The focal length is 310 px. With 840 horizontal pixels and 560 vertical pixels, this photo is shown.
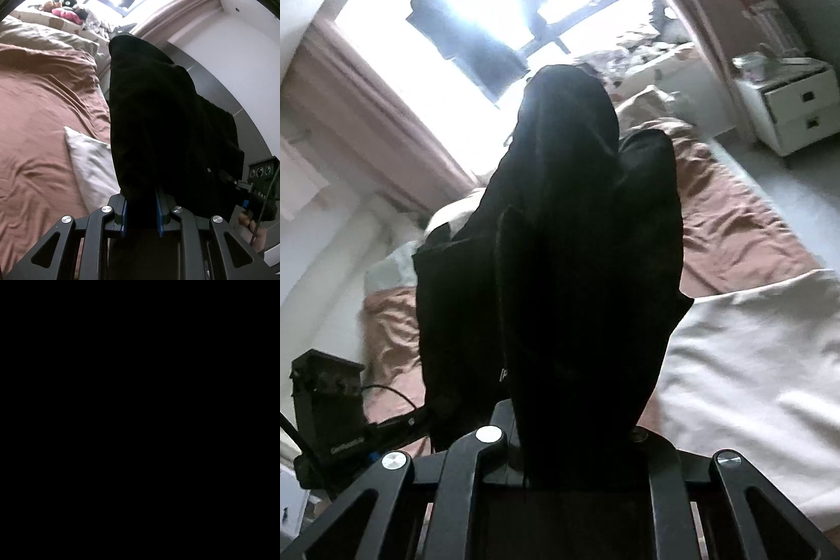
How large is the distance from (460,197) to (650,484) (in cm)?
185.3

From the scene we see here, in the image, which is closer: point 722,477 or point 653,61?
point 722,477

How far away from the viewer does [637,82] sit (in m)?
1.313

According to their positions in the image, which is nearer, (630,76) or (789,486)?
(789,486)

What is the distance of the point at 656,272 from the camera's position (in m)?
0.080

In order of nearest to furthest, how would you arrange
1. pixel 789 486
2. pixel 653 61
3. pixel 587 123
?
pixel 587 123
pixel 789 486
pixel 653 61

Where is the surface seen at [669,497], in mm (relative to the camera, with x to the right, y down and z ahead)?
(28, 53, 61)

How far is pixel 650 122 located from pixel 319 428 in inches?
39.59

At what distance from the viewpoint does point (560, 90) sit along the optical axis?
0.091 meters

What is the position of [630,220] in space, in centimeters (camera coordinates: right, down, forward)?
(1.9, -1.6, 8.2)

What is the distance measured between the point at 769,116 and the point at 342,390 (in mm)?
1407

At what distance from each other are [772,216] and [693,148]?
323mm

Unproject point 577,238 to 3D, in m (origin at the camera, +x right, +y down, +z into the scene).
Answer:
(0.005, -0.011, 0.082)

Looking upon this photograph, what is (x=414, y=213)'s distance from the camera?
1.831 m

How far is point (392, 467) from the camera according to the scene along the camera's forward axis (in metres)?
0.065

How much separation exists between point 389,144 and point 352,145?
0.289 metres

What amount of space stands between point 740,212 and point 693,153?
0.803 ft

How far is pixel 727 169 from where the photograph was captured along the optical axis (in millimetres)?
655

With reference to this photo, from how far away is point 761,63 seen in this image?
857 millimetres

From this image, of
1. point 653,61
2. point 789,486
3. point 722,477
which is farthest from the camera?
point 653,61

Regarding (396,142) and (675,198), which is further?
(396,142)

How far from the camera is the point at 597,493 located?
76mm

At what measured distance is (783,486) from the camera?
18.7 cm
